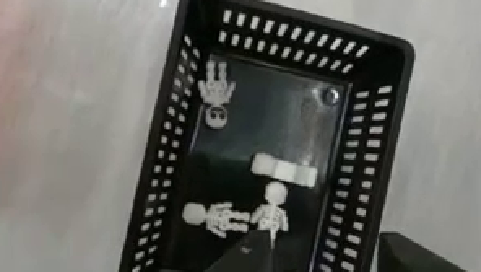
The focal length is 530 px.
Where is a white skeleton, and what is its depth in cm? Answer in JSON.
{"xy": [215, 87], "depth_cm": 27.6}
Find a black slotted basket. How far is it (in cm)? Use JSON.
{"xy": [294, 54], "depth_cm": 27.4}
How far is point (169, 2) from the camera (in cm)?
28.5
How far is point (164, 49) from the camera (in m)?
0.285
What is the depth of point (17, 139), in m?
0.274
